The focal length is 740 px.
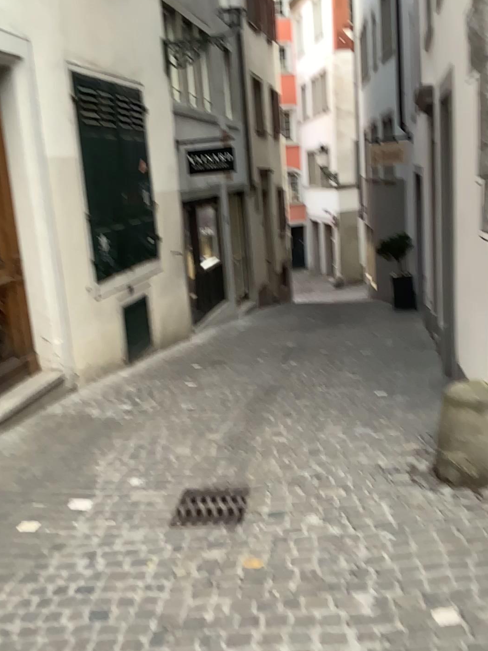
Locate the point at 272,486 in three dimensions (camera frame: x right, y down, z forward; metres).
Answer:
(0.16, 0.89, 4.04)

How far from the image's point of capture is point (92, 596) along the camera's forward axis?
9.74ft

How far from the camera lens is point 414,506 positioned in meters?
3.52

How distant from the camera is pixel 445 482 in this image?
12.3ft

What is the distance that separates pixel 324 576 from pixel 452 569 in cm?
51

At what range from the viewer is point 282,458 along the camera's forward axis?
4.46 metres

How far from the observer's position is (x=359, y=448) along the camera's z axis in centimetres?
448

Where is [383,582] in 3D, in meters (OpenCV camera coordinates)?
(0.54, 1.00, 2.84)

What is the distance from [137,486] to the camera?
13.8ft

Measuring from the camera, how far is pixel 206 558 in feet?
10.6

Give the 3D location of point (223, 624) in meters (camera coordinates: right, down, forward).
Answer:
(-0.07, 1.10, 2.68)

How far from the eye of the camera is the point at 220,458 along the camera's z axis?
4.57 meters

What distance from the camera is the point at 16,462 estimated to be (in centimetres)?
468
